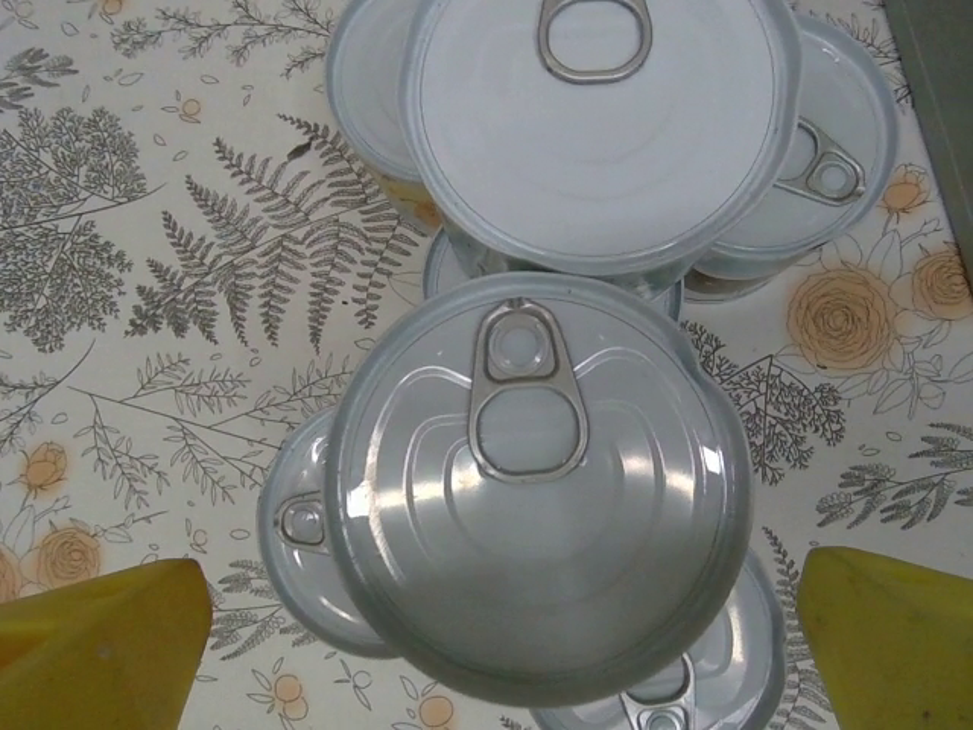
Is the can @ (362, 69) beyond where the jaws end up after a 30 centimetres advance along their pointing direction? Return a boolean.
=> false
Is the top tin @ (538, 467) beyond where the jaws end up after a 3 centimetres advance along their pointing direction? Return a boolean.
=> false
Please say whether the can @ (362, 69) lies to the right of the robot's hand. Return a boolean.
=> false
